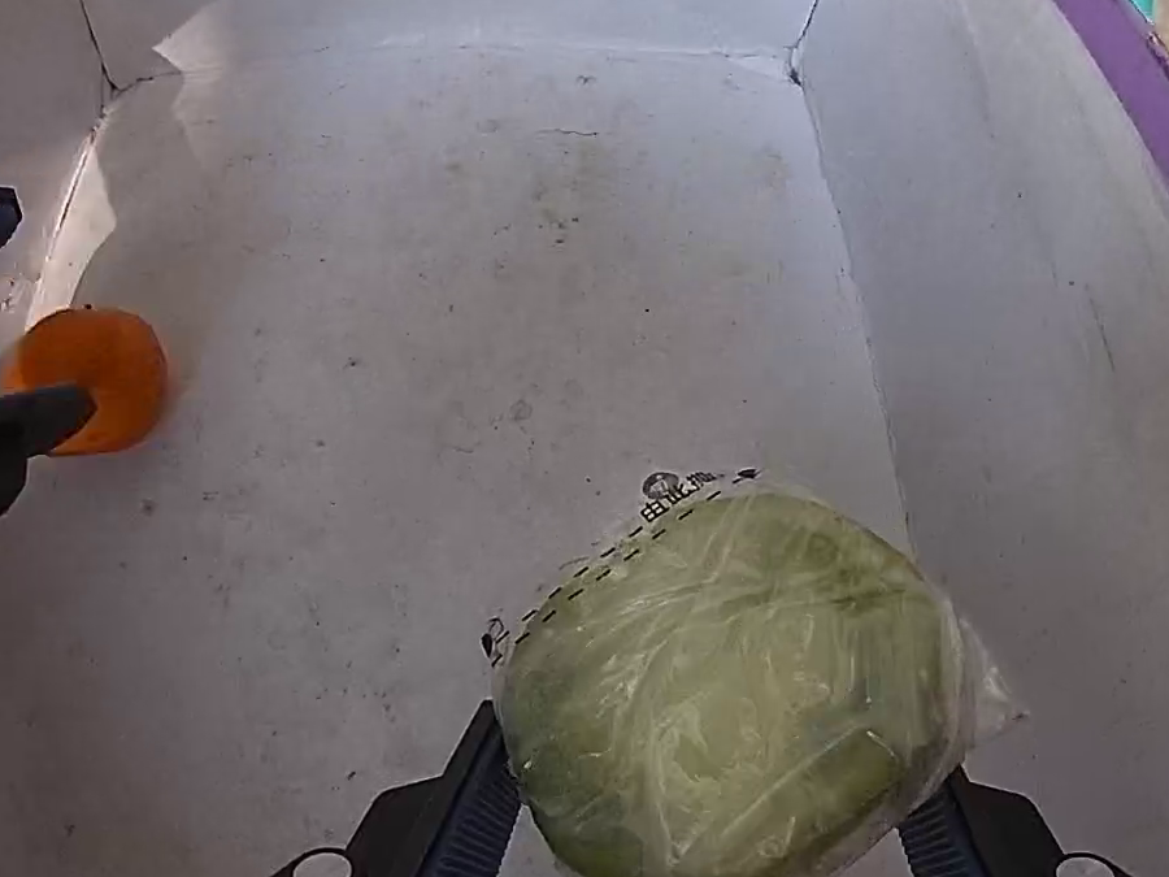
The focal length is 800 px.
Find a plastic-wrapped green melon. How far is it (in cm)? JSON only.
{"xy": [733, 694], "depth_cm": 9.5}
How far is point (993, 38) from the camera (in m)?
0.146
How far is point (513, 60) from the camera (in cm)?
21.6
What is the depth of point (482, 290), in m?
0.190
